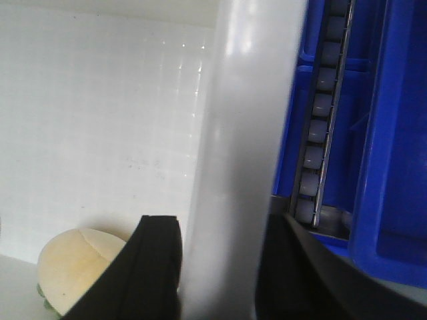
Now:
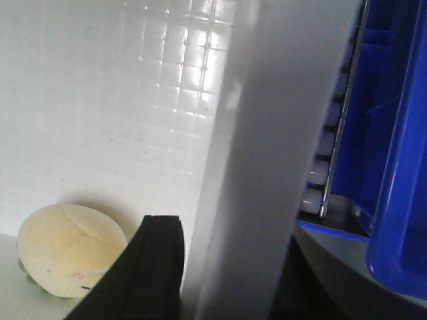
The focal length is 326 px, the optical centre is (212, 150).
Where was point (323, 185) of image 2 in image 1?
[314, 196]
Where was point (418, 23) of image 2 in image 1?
[380, 49]
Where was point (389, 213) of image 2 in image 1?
[364, 208]
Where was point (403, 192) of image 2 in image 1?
[375, 189]
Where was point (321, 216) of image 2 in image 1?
[314, 225]
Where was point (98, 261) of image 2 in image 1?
hidden
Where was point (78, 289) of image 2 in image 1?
hidden
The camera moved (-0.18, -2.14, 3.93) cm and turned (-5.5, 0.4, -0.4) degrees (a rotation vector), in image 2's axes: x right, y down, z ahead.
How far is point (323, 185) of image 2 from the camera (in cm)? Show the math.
Match in image 1: (314, 196)
Lens distortion: small
Without the rotation = (314, 196) rotated by (5.5, -0.4, 0.4) degrees = (310, 165)
Shift in y = 165 - 185 = -20 px
Pixels from centre = 165 - 150 = 15 px
Depth = (focal length × move down - pixels from centre × move ahead) / shift = (326 × (-2.14) - 15 × 3.93) / (-20) = (-697.64 - 58.95) / (-20) = -756.59 / (-20) = 37.8 cm
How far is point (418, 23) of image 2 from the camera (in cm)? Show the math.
Match in image 1: (380, 49)
Lens distortion: small
Without the rotation = (380, 49) rotated by (5.5, -0.4, 0.4) degrees = (384, 15)
Shift in x = 384 - 418 = -34 px
Pixels from centre = 384 - 212 = 172 px
Depth = (focal length × move right - pixels from centre × move ahead) / shift = (326 × (-0.18) - 172 × 3.93) / (-34) = (-58.68 - 675.96) / (-34) = -734.64 / (-34) = 21.6 cm
